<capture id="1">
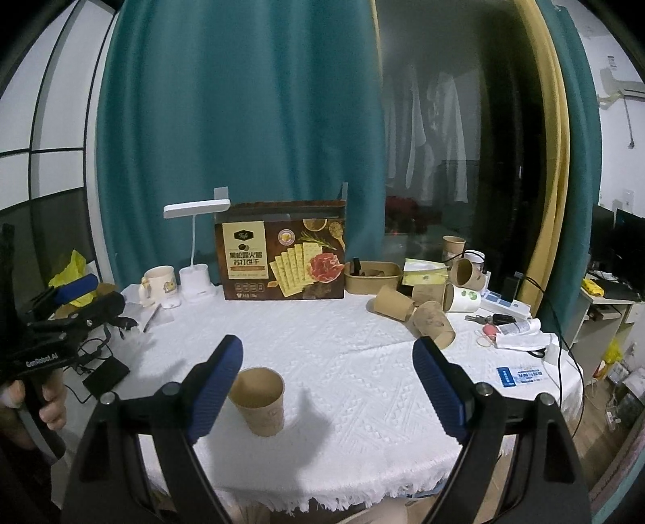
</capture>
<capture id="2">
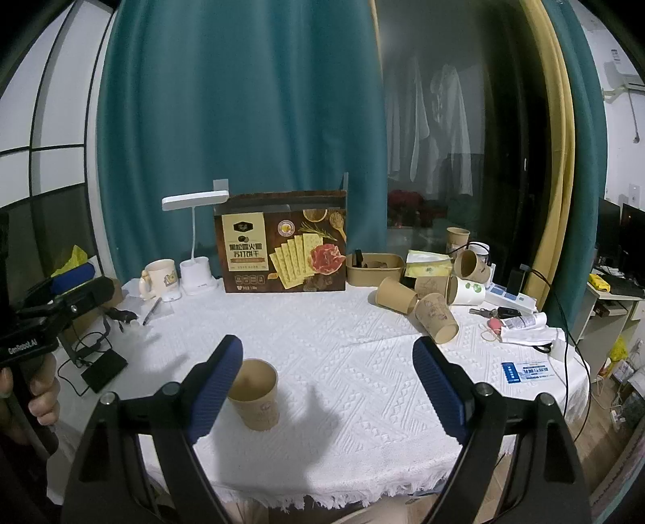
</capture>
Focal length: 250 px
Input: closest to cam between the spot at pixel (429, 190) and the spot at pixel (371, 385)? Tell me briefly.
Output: The closer one is the spot at pixel (371, 385).
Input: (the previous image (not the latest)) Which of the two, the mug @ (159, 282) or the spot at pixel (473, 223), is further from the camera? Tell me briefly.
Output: The spot at pixel (473, 223) is deeper.
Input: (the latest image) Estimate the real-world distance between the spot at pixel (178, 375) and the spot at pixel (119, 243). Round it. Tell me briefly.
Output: It comes to 57 cm.
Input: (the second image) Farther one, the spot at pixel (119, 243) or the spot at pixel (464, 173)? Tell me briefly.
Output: Farther: the spot at pixel (464, 173)
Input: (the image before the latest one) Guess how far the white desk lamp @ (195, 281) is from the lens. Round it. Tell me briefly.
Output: Depth: 64 cm.
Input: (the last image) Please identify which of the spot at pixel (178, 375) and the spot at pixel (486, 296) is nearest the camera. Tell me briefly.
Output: It looks like the spot at pixel (178, 375) is nearer.
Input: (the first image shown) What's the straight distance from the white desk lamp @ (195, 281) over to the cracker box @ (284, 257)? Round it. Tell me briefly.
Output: 28 cm or so.
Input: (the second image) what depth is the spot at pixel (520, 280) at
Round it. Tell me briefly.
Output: Maybe 49 cm.
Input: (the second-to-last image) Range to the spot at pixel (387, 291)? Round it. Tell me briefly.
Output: Its depth is about 56 cm.
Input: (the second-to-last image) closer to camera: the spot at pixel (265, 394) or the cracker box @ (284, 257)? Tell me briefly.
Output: The nearer one is the spot at pixel (265, 394).
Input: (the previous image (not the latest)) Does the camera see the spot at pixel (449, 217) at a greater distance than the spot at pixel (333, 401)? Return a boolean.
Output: True
